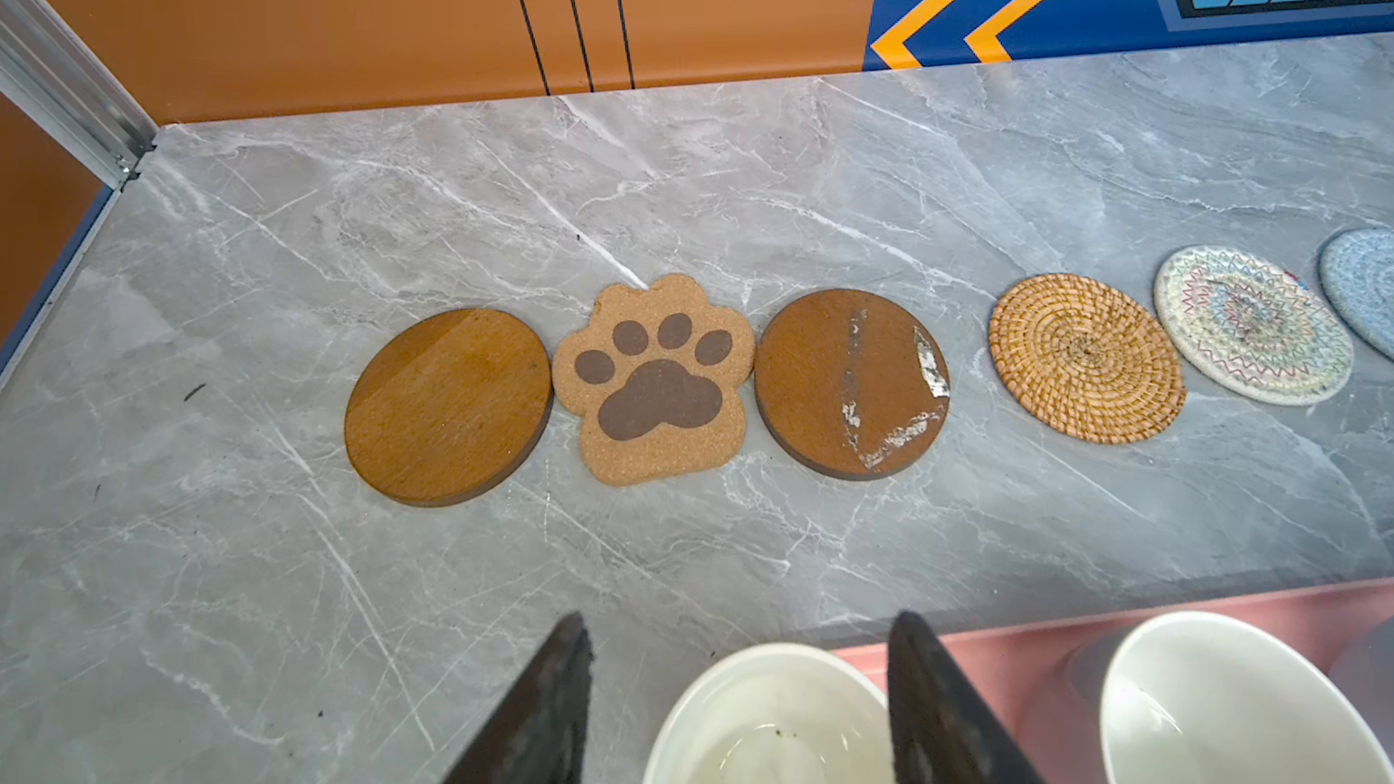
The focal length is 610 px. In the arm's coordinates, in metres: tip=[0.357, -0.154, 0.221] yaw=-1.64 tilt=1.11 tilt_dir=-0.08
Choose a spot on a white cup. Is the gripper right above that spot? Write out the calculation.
White cup: at (770, 767)
Spot straight below the gripper: (723, 740)
Offset right in the image ≈ 0.020 m
Offset up in the image ≈ -0.009 m
Image right, in the arm's axes = (cos(yaw), sin(yaw)) = (cos(-1.64), sin(-1.64)) = (-0.069, -0.998)
Image up, in the arm's axes = (-sin(yaw), cos(yaw)) = (0.998, -0.069)
Move = offset right · image right + offset up · image up = 0.020 · (-0.069, -0.998) + (-0.009) · (0.998, -0.069) = (-0.010, -0.019) m
Goal = tip + move = (0.357, -0.154) + (-0.010, -0.019) = (0.347, -0.173) m
Distance to move = √((-0.010)² + (-0.019)²) = 0.021 m
Lined up (within 0.02 m)? 0.021 ≥ 0.02, so no
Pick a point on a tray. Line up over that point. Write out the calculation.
Tray: at (1011, 657)
Spot straight below the gripper: (723, 740)
Offset right in the image ≈ 0.129 m
Offset up in the image ≈ 0.027 m
Image right, in the arm's axes = (cos(yaw), sin(yaw)) = (cos(-1.64), sin(-1.64)) = (-0.069, -0.998)
Image up, in the arm's axes = (-sin(yaw), cos(yaw)) = (0.998, -0.069)
Move = offset right · image right + offset up · image up = 0.129 · (-0.069, -0.998) + 0.027 · (0.998, -0.069) = (0.018, -0.131) m
Goal = tip + move = (0.357, -0.154) + (0.018, -0.131) = (0.375, -0.285) m
Distance to move = √(0.018² + (-0.131)²) = 0.132 m
Already lined up (within 0.02 m)? 0.132 ≥ 0.02, so no
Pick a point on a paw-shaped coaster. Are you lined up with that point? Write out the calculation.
Paw-shaped coaster: at (655, 367)
Spot straight below the gripper: (723, 740)
Offset right in the image ≈ -0.040 m
Offset up in the image ≈ 0.167 m
Image right, in the arm's axes = (cos(yaw), sin(yaw)) = (cos(-1.64), sin(-1.64)) = (-0.069, -0.998)
Image up, in the arm's axes = (-sin(yaw), cos(yaw)) = (0.998, -0.069)
Move = offset right · image right + offset up · image up = -0.040 · (-0.069, -0.998) + 0.167 · (0.998, -0.069) = (0.169, 0.028) m
Goal = tip + move = (0.357, -0.154) + (0.169, 0.028) = (0.526, -0.126) m
Distance to move = √(0.169² + 0.028²) = 0.171 m
Lined up (within 0.02 m)? 0.171 ≥ 0.02, so no
